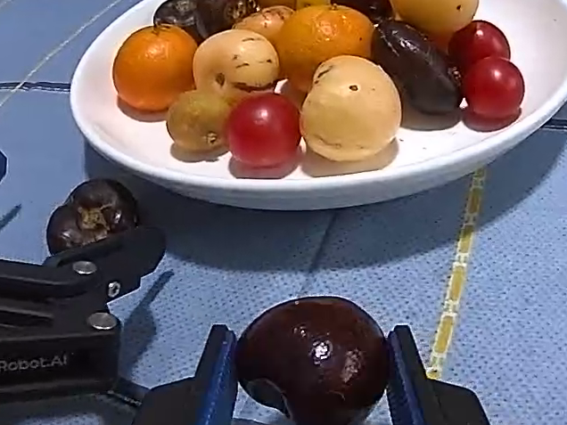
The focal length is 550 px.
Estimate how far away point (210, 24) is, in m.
0.285
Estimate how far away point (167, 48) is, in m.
0.249
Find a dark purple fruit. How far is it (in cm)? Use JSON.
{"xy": [315, 373], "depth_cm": 10.5}
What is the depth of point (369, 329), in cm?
11.4
